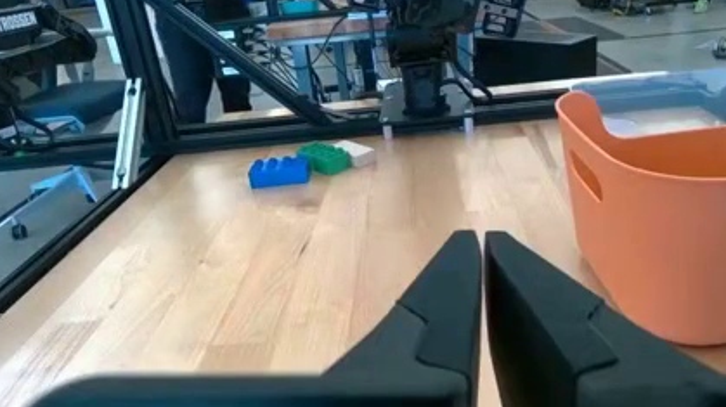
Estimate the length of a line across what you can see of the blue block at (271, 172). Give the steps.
Physical size ≈ 6.3 cm
Edges: (250, 175), (307, 168)
Size in pixels = √((307 − 250)² + (175 − 168)²) = 57 px
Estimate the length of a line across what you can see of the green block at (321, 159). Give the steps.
Physical size ≈ 5.2 cm
Edges: (305, 159), (350, 159)
Size in pixels = 350 − 305 = 45 px
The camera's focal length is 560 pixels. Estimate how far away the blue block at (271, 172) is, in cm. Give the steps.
Distance = focal length × physical size / size in pixels = 560 × 6.3 / 57 = 61.9 cm
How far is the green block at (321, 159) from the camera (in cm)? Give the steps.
Distance = focal length × physical size / size in pixels = 560 × 5.2 / 45 = 64.7 cm
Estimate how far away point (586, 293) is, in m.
0.080
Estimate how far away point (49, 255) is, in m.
0.506
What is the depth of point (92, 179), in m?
0.697
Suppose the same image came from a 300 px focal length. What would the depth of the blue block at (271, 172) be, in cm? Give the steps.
Distance = focal length × physical size / size in pixels = 300 × 6.3 / 57 = 33.2 cm
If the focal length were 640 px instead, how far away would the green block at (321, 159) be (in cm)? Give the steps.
Distance = focal length × physical size / size in pixels = 640 × 5.2 / 45 = 74.0 cm
